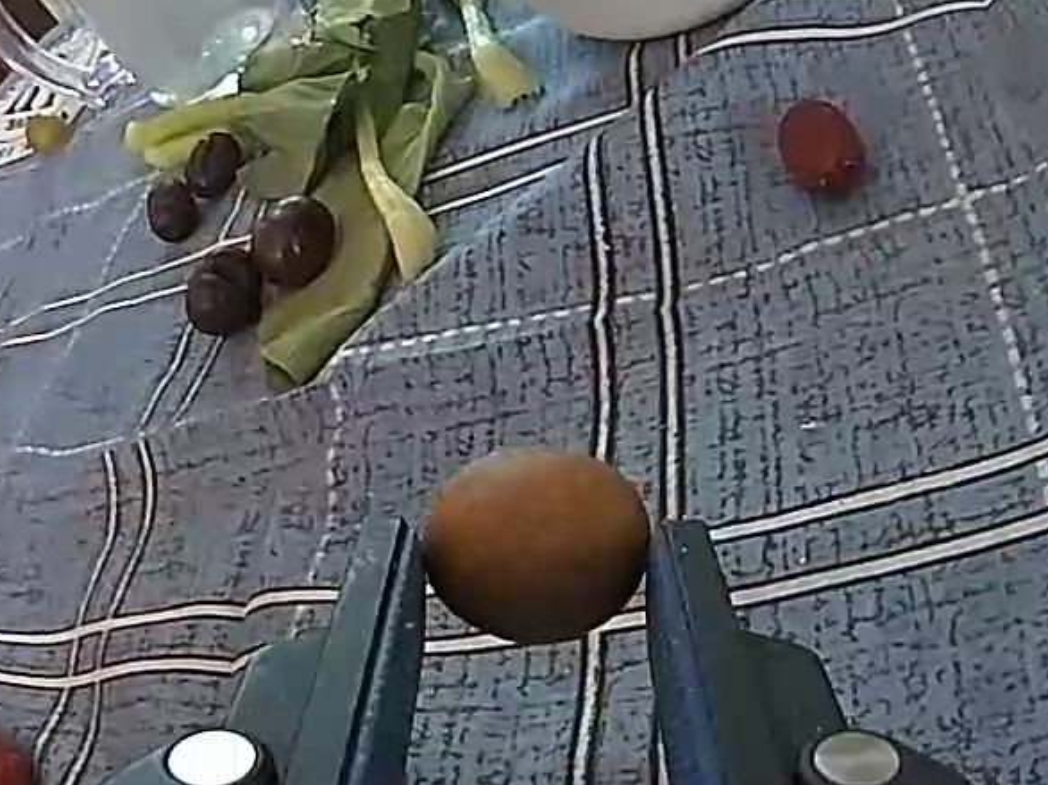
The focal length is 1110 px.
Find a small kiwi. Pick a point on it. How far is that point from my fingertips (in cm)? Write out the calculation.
Where the fingertips would meet: pixel (541, 568), depth ≈ 12.9 cm
Small kiwi: pixel (539, 546), depth ≈ 11.6 cm
Ahead = object depth − fingertip depth = 11.6 − 12.9 = -1.3 cm
Right of the fingertips ≈ 0.0 cm
Down from the fingertips ≈ -0.6 cm
Distance = √(ahead² + right² + down²) = √((-1.3)² + 0.0² + (-0.6)²) = 1.4 cm
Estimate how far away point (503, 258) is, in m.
0.28
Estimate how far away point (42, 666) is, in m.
0.27
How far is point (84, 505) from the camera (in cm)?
30.4
